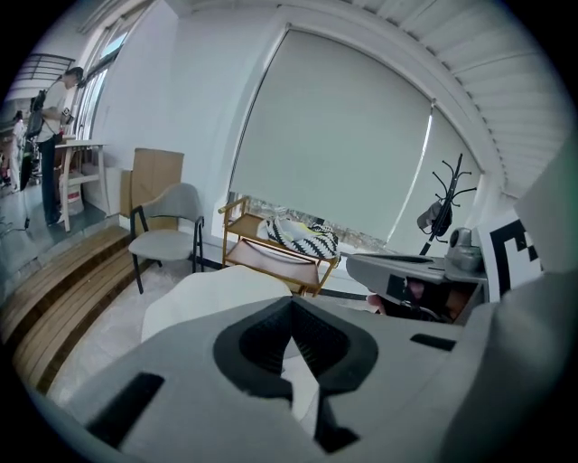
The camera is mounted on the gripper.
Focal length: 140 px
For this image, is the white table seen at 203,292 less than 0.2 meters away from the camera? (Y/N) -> N.
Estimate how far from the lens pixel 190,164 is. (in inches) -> 34.4 inches.
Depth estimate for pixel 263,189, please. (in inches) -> 46.0 inches.
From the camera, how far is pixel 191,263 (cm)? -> 118.5 centimeters.
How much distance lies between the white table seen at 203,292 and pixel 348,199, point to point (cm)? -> 130.2 centimeters.
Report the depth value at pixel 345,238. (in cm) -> 145.2 centimeters.
